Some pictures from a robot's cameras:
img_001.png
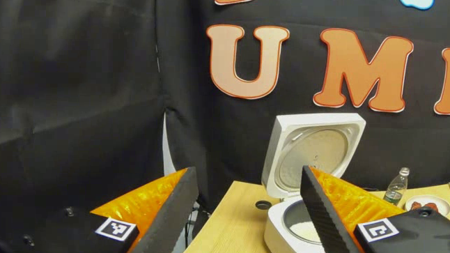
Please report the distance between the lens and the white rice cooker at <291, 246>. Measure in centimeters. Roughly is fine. Approximately 36 centimetres.
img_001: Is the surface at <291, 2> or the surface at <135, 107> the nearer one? The surface at <291, 2>.
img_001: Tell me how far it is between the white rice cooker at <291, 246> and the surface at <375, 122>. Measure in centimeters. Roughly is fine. Approximately 59 centimetres.
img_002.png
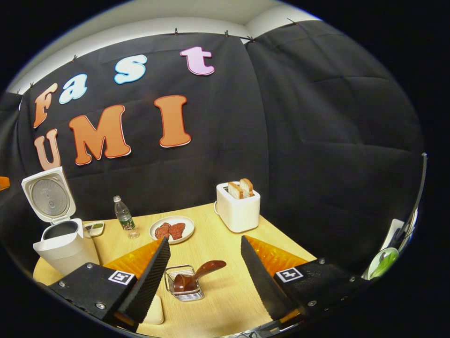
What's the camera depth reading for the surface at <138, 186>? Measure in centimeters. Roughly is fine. Approximately 70 centimetres.
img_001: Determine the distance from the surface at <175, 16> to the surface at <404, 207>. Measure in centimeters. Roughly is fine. Approximately 126 centimetres.
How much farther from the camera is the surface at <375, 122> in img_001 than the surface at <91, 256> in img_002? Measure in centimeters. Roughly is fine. 44 centimetres.
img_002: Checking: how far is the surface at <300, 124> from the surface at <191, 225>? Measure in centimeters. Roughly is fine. Approximately 77 centimetres.
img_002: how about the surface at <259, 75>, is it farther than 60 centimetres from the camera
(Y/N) Y.
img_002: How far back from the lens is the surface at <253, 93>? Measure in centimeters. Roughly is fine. Approximately 82 centimetres.
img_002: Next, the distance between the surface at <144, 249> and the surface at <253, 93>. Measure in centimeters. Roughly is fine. Approximately 97 centimetres.
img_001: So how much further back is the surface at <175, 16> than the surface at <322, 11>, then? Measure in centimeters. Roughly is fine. Approximately 21 centimetres.
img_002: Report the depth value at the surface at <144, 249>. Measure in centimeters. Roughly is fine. Approximately 10 centimetres.
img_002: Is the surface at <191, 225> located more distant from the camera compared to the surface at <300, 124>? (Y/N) N.
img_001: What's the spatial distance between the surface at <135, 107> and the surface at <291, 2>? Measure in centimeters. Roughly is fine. Approximately 74 centimetres.
